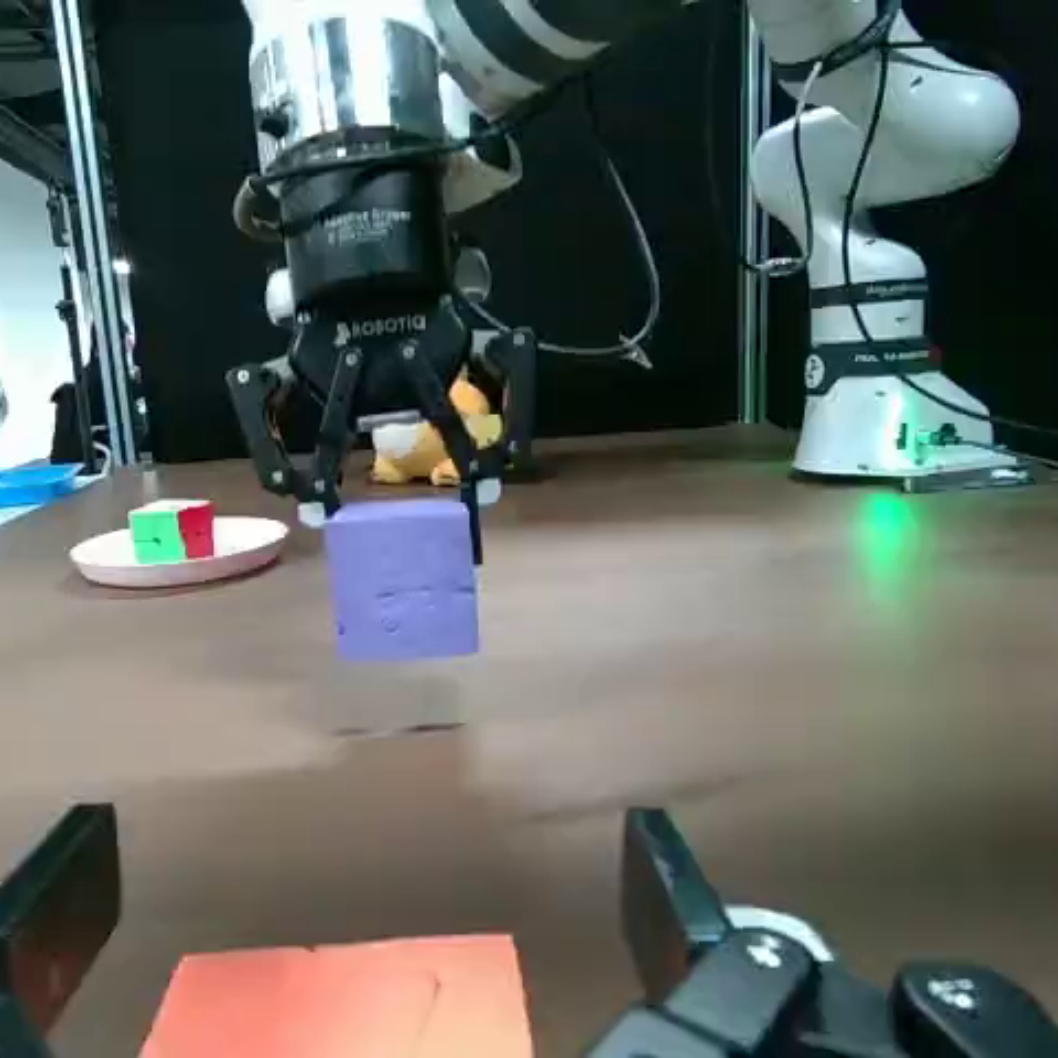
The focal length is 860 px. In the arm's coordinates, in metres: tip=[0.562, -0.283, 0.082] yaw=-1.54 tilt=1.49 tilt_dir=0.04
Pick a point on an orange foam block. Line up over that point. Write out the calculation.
Orange foam block: pixel (433, 997)
Spot straight below the gripper: (387, 929)
Offset right in the image ≈ 0.008 m
Offset up in the image ≈ -0.017 m
Image right, in the arm's axes = (cos(yaw), sin(yaw)) = (cos(-1.54), sin(-1.54)) = (0.031, -1.000)
Image up, in the arm's axes = (-sin(yaw), cos(yaw)) = (1.000, 0.031)
Move = offset right × image right + offset up × image up = 0.008 × (0.031, -1.000) + (-0.017) × (1.000, 0.031) = (-0.017, -0.009) m
Target = tip + move = (0.562, -0.283) + (-0.017, -0.009) = (0.545, -0.292) m
Distance to move = √((-0.017)² + (-0.009)²) = 0.019 m
Lined up before moving (within 0.02 m)? 0.019 < 0.02, so yes
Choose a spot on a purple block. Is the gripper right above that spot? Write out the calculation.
Purple block: pixel (400, 552)
Spot straight below the gripper: (387, 929)
Offset right in the image ≈ -0.002 m
Offset up in the image ≈ 0.177 m
Image right, in the arm's axes = (cos(yaw), sin(yaw)) = (cos(-1.54), sin(-1.54)) = (0.031, -1.000)
Image up, in the arm's axes = (-sin(yaw), cos(yaw)) = (1.000, 0.031)
Move = offset right × image right + offset up × image up = -0.002 × (0.031, -1.000) + 0.177 × (1.000, 0.031) = (0.177, 0.007) m
Target = tip + move = (0.562, -0.283) + (0.177, 0.007) = (0.739, -0.276) m
Distance to move = √(0.177² + 0.007²) = 0.177 m
Lined up (within 0.02 m)? 0.177 ≥ 0.02, so no
